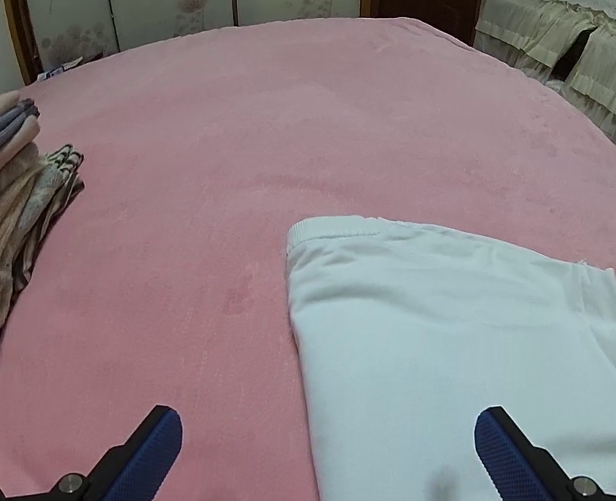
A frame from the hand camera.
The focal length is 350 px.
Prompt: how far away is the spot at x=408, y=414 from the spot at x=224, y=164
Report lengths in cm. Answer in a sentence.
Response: The distance from the spot at x=224, y=164 to the spot at x=408, y=414 is 30.4 cm.

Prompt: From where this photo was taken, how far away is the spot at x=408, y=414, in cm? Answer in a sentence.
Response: Looking through the camera, the spot at x=408, y=414 is about 16.7 cm away.

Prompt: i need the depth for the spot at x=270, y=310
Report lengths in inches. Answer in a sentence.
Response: The distance from the camera to the spot at x=270, y=310 is 9.0 in.

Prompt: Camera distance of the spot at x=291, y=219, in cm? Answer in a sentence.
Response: The spot at x=291, y=219 has a depth from the camera of 29.3 cm.

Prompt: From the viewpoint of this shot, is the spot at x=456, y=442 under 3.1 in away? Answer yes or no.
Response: no

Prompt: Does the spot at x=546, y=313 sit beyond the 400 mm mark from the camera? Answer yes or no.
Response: no

